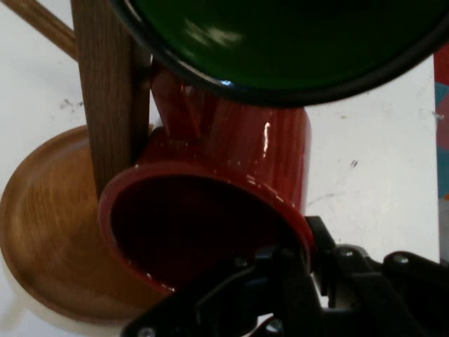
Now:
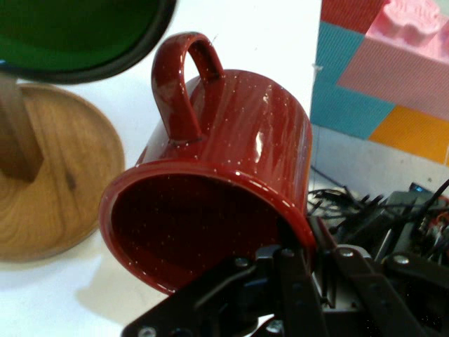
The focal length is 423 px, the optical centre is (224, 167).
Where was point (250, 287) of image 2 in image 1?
moved
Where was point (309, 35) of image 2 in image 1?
[423, 83]
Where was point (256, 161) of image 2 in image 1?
moved
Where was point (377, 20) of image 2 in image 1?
out of view
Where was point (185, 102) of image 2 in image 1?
moved
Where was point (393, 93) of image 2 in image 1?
out of view
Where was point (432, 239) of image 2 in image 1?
out of view
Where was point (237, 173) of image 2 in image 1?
moved
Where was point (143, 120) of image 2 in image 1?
hidden
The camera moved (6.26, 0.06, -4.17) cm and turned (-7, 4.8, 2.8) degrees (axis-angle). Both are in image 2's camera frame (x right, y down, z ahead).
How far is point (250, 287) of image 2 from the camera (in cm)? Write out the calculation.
Same point in image 1: it moved, so can't triangulate
Depth by eye ≈ 13.4 cm
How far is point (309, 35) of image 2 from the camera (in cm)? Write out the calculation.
Same point in image 1: (423, 83)
Lens distortion: small
Corrected for the turn = (423, 83) rotated by (7, -4.8, -2.8) degrees = (381, 23)
Disparity in x = 381 - 309 = 72 px
Pixels from centre = 381 - 224 = 157 px
Depth = (focal length × move right - pixels from centre × move ahead) / disparity = (423 × 6.26 - 157 × (-4.17)) / 72 = (2647.98 - (-654.69)) / 72 = 3302.67 / 72 = 45.9 cm
